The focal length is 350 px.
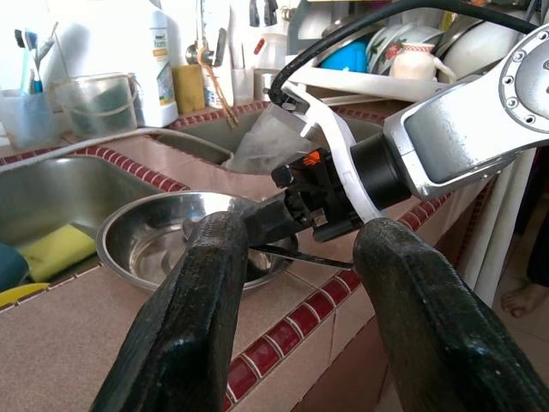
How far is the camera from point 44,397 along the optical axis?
17.6 centimetres

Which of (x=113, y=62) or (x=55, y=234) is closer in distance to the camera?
(x=55, y=234)

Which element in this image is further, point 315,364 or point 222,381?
point 315,364

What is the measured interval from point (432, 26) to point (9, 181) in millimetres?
835

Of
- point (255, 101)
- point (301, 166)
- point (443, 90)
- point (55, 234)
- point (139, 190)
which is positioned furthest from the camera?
point (255, 101)

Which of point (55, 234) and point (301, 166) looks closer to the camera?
point (301, 166)

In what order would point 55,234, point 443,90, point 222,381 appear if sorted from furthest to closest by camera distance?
point 55,234 > point 443,90 > point 222,381

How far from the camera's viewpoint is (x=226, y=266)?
71 millimetres

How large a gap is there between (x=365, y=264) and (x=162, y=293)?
0.182 ft

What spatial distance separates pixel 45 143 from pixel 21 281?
8.11 inches

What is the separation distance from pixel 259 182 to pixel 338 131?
0.20 meters

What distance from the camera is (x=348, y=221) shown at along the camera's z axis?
0.21 meters

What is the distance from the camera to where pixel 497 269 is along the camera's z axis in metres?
0.76

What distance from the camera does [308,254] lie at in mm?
281

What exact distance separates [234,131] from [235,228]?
69.7 cm

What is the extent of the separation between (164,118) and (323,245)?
44.3 cm

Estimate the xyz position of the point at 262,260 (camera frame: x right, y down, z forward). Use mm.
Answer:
(-10, 44, 268)

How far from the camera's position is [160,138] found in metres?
0.62

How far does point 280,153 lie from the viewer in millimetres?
699

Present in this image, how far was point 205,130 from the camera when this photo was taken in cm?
70.2

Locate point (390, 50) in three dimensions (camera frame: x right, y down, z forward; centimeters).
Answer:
(25.2, -33.8, 75.7)

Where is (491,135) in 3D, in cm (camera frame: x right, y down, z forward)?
(10.9, -3.5, 17.3)

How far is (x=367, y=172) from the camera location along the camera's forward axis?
0.20m
